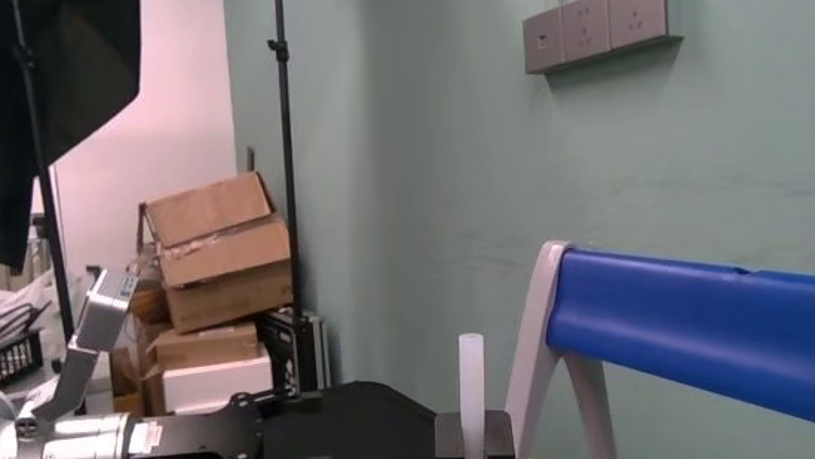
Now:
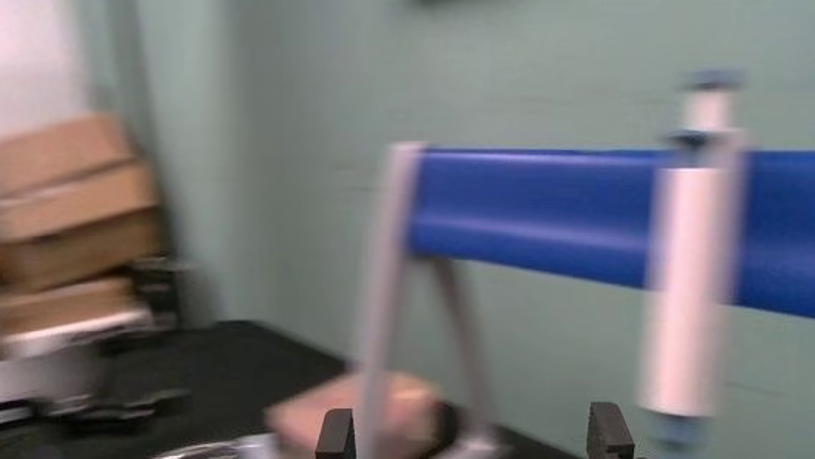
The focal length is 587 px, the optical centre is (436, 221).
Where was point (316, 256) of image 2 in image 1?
[437, 321]
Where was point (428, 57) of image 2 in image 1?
[558, 138]
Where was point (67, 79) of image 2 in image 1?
[221, 142]
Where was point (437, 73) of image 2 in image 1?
[566, 154]
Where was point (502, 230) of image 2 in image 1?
[650, 340]
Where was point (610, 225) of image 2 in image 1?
[767, 348]
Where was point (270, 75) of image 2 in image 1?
[403, 147]
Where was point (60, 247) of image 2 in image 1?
[205, 295]
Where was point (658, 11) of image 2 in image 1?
[804, 103]
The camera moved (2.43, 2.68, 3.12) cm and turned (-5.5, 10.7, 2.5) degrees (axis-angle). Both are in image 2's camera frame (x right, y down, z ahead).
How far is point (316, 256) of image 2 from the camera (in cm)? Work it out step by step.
Match in image 1: (437, 321)
Lens distortion: small
With the camera's turn undone = (437, 321) rotated by (5.5, -10.7, -2.5) degrees = (330, 267)
Shift in x = 330 - 316 = 14 px
Pixels from centre = 330 - 436 = -106 px
Depth = (focal length × move right - pixels from centre × move ahead) / shift = (587 × 2.43 - (-106) × 3.12) / 14 = (1426.41 - (-330.72)) / 14 = 1757.13 / 14 = 125.5 cm
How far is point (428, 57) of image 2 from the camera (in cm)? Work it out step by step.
Match in image 1: (558, 138)
Lens distortion: small
With the camera's turn undone = (558, 138) rotated by (5.5, -10.7, -2.5) degrees = (443, 79)
Shift in y = 79 - 57 = 22 px
Pixels from centre = 79 - 221 = -142 px
Depth = (focal length × move down - pixels from centre × move ahead) / shift = (587 × 2.68 - (-142) × 3.12) / 22 = (1573.16 - (-443.04)) / 22 = 2016.2 / 22 = 91.6 cm
